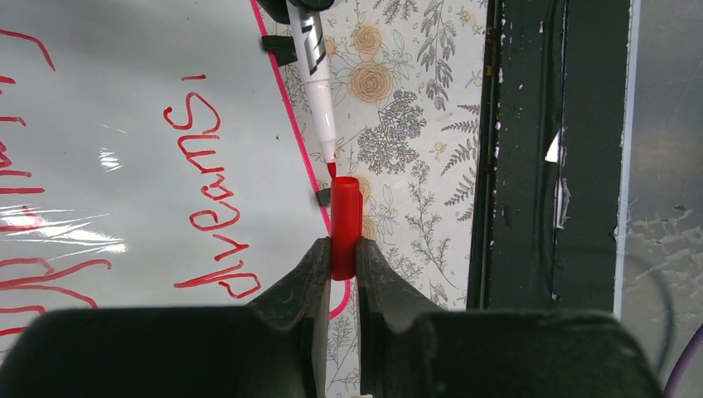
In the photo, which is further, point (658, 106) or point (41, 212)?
point (658, 106)

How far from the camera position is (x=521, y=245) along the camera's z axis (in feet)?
1.132

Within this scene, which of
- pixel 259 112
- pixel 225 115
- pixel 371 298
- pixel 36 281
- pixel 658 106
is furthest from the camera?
pixel 658 106

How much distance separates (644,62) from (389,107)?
246 millimetres

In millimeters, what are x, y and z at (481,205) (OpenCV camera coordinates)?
(125, 2, 346)

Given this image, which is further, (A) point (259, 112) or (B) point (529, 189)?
(B) point (529, 189)

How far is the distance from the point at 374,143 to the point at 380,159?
1.7 centimetres

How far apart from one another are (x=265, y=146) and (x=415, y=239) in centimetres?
16.6

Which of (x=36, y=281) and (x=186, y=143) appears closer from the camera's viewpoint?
(x=36, y=281)

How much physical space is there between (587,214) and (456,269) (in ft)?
0.446

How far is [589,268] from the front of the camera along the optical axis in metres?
0.341

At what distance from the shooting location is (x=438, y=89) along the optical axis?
34.5 cm

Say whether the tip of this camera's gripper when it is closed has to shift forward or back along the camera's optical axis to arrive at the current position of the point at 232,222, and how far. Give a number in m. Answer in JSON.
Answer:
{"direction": "forward", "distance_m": 0.114}

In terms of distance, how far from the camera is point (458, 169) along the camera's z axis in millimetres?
346

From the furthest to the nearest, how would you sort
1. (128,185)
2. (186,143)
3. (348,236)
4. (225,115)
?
(225,115)
(186,143)
(128,185)
(348,236)

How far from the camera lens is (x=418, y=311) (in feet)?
0.245

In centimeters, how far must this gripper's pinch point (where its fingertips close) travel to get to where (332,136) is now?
4.8

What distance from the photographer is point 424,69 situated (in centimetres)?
34.5

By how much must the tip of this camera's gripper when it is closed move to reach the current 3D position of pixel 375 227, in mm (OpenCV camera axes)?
(24, 6, 201)

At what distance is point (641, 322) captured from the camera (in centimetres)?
34.2

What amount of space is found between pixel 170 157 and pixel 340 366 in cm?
25.0

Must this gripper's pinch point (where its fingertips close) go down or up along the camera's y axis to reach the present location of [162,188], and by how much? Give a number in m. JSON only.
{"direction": "up", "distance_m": 0.028}

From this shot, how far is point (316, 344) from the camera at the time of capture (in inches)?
3.01

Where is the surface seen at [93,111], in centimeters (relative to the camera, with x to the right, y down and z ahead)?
(-15.9, -5.6, 21.5)

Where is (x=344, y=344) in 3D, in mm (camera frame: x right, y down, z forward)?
(-9, 141, 353)

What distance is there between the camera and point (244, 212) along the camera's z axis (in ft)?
0.889

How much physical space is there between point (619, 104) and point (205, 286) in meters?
0.398
